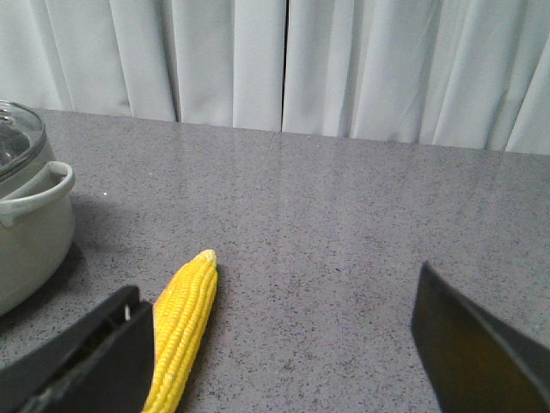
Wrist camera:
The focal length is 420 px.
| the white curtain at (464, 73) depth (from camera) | 26.9 inches |
